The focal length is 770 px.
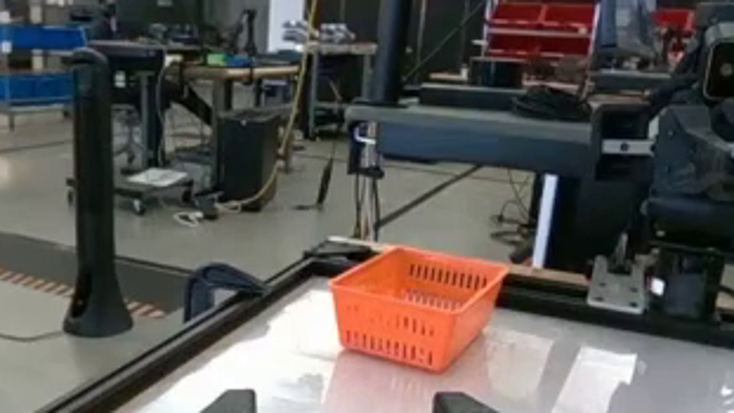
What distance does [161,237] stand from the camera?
4240mm

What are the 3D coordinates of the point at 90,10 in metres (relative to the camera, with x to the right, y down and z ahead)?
(-1.981, -1.396, 5.434)

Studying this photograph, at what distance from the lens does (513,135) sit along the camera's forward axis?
1.117m

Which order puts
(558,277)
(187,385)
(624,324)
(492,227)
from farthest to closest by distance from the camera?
(492,227), (558,277), (624,324), (187,385)

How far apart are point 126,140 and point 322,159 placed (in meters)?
1.854

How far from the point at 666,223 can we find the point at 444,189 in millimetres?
4575

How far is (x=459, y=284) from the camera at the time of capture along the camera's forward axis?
71.0cm

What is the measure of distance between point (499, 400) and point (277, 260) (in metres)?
3.508

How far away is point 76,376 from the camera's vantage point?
2.471 m

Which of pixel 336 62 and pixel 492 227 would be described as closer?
pixel 492 227

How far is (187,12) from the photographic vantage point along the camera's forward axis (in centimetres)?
483.4

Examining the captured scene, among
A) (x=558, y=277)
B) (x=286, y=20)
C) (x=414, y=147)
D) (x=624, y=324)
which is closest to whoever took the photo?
(x=624, y=324)

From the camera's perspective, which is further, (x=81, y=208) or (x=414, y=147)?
(x=81, y=208)

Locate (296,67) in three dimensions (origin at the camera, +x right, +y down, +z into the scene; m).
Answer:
(-0.511, -0.956, 5.427)

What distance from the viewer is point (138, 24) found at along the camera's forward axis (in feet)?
15.024

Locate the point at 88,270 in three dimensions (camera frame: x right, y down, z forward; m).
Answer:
(-1.082, 0.243, 2.858)

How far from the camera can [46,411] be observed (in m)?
0.454

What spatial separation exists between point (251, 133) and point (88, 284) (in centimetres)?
252.0

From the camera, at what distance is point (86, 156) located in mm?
2748

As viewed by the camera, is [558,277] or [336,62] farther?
[336,62]

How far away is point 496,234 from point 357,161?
319.7 cm

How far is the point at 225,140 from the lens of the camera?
521.8 centimetres

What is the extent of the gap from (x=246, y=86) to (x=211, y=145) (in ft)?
2.337
